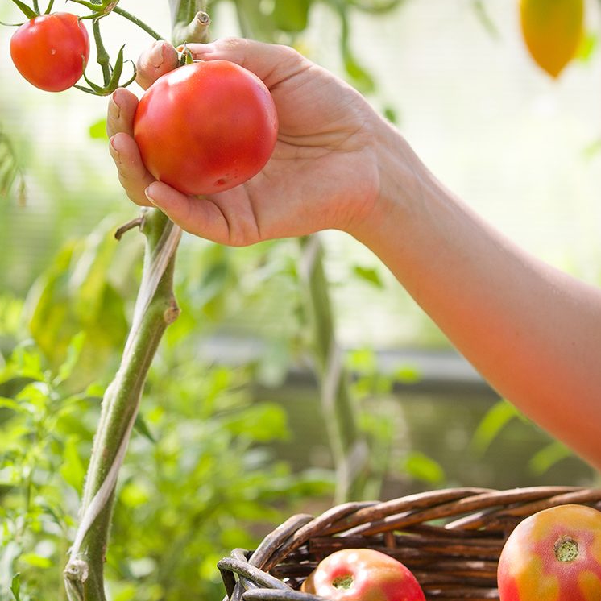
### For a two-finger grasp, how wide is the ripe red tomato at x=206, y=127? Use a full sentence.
Width-wise, the ripe red tomato at x=206, y=127 comes in at 7.1 centimetres.

